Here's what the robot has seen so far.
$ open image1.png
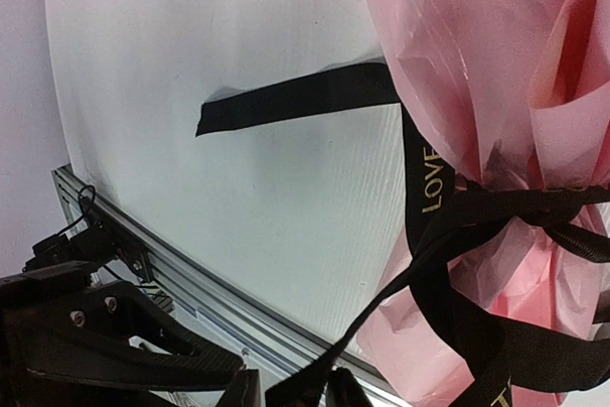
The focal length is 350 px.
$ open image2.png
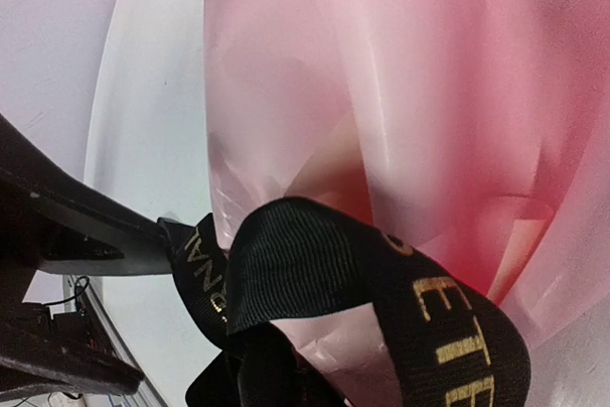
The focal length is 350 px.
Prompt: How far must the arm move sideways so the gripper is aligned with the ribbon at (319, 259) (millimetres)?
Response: right 3

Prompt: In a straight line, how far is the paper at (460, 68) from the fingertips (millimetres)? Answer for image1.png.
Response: 112

